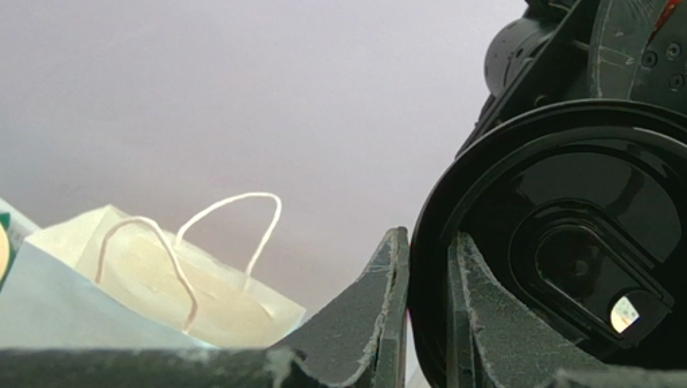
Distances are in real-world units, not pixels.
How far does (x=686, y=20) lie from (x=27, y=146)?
82.6 cm

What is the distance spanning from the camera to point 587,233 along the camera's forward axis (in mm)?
140

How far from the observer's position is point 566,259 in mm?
143

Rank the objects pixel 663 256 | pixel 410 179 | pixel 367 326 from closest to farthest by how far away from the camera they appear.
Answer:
1. pixel 367 326
2. pixel 663 256
3. pixel 410 179

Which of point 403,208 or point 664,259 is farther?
point 403,208

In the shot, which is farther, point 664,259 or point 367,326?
point 664,259

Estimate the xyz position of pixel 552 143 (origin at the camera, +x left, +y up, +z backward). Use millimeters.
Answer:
(-47, 11, -125)

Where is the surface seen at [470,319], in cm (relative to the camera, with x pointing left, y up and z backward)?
(-1.9, -1.9, -8.6)

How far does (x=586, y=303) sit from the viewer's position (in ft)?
0.473

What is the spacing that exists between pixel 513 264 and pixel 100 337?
0.402 meters

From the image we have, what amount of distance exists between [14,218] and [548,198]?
0.782 meters

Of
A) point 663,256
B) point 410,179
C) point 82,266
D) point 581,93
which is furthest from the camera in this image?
point 410,179

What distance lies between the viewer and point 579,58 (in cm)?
19.4

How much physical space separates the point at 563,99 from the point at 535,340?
0.143 metres

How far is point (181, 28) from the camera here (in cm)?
76.8

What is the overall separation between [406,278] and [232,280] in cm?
48.3

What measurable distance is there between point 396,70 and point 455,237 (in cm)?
66.5

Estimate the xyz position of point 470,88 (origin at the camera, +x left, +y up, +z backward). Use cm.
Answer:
(-17.5, 14.5, -77.6)

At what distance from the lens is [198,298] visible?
0.552 metres

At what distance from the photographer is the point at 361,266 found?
874 millimetres

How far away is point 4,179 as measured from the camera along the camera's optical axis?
33.08 inches

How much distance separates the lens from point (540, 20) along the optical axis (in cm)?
29.1

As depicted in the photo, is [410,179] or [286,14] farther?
[410,179]
